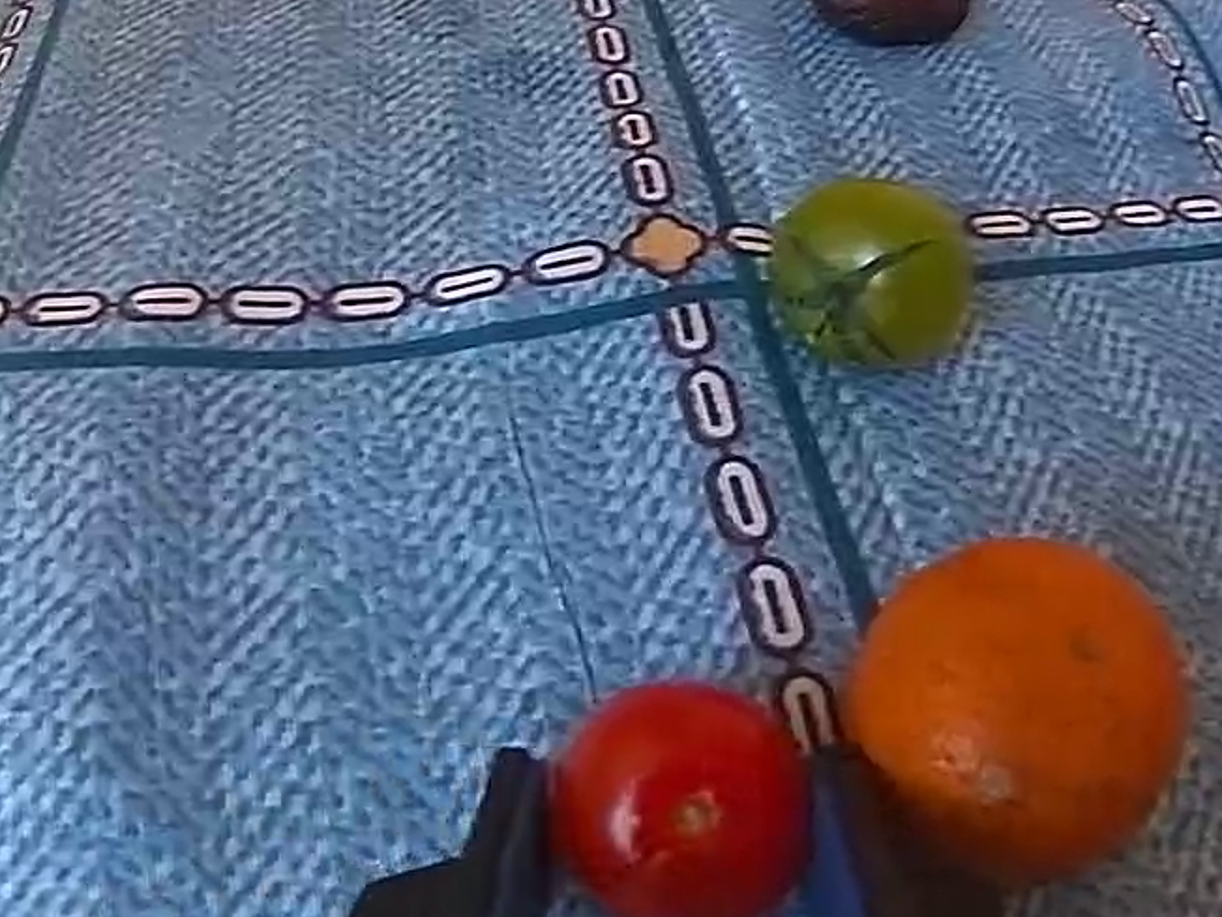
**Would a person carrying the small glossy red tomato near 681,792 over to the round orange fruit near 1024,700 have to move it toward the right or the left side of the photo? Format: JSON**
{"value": "right"}

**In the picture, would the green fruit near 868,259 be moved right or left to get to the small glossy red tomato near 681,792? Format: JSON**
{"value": "left"}

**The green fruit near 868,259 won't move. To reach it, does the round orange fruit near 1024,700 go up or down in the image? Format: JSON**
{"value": "up"}

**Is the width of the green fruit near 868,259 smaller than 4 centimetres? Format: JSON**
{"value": true}

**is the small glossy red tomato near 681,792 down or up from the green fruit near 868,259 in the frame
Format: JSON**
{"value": "down"}

